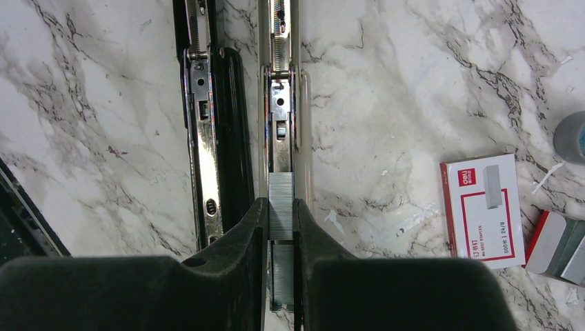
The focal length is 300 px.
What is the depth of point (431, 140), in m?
0.19
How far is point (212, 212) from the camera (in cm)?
17.4
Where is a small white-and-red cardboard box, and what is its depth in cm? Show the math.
Location: (480, 184)
Endpoints: (447, 217), (519, 209)
Apparent span = sqrt((519 - 447)^2 + (217 - 209)^2) = 72 px
Physical span ≈ 4.1 cm
Distance from the camera = focal length * physical span / apparent span = 300 * 4.1 / 72 = 17.1 cm
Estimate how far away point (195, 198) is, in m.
0.17
